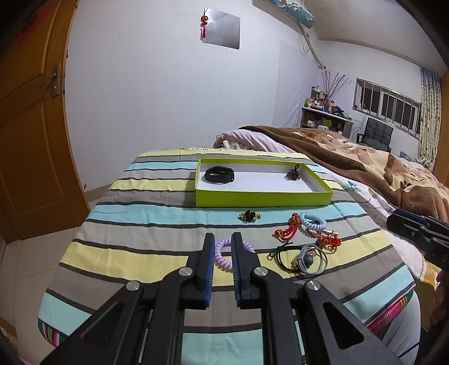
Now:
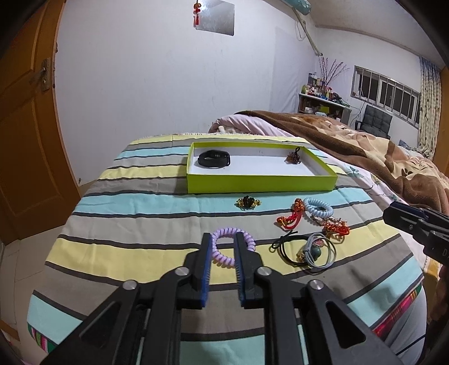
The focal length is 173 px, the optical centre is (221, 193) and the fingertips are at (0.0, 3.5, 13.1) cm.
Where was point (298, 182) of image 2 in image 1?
[296, 197]
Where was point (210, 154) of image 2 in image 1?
[216, 170]
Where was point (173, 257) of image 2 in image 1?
[183, 262]
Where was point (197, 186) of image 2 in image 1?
[204, 200]
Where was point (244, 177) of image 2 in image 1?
[247, 193]
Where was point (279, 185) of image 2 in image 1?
[278, 200]
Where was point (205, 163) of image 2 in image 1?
[211, 179]
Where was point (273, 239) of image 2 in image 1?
[271, 249]
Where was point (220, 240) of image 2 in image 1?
[224, 248]
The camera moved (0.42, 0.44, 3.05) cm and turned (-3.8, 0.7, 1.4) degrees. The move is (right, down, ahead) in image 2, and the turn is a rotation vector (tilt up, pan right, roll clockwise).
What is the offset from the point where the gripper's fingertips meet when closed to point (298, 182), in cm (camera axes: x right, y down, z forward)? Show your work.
In image 1: (296, 197)
Lens distortion: small
Without the rotation = (296, 197) rotated by (3.8, -0.7, -1.4) degrees = (294, 184)
Disparity in x = 294 - 298 = -4 px, too small to triangulate
Depth ≈ 27.1 cm
Right of the camera ≈ 12.9 cm
Down from the camera ≈ -1.8 cm
From the fingertips = (right, down, depth) - fingertips = (12.9, -1.8, 27.1) - (0.0, 3.5, 13.1) = (12.9, -5.3, 14.0) cm
Would closing now pinch that exact spot? no
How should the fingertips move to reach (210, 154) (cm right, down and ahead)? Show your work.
In image 1: (216, 170)
Lens distortion: small
Without the rotation = (216, 170) rotated by (3.8, -0.7, -1.4) degrees = (213, 158)
Disparity in y = 158 - 154 = 4 px, too small to triangulate
Depth ≈ 37.1 cm
Right of the camera = (x - centre x) · depth / focal length = (210 - 221) · 37.1 / 173 = -2.4 cm
Down from the camera = (y - centre y) · depth / focal length = (154 - 193) · 37.1 / 173 = -8.4 cm
From the fingertips = (right, down, depth) - fingertips = (-2.4, -8.4, 37.1) - (0.0, 3.5, 13.1) = (-2.4, -11.9, 24.0) cm
Would closing now pinch that exact spot? no
